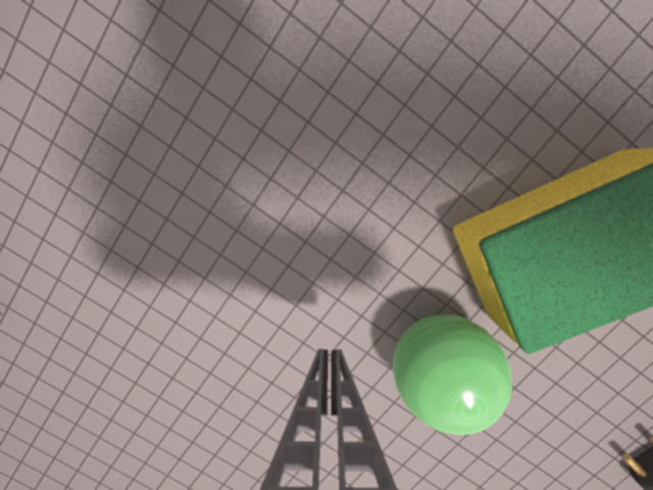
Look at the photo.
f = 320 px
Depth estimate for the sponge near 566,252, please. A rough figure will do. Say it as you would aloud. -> five inches
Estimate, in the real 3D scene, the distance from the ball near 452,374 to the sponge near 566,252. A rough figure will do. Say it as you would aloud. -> three inches
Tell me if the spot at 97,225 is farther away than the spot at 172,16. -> yes
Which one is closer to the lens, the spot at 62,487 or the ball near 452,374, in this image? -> the ball near 452,374
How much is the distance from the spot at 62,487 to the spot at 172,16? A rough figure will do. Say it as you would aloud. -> twelve inches
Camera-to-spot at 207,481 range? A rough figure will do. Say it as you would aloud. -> nine inches
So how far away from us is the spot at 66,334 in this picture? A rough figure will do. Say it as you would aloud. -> eight inches
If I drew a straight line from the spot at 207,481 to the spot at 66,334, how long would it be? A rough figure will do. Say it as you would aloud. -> five inches
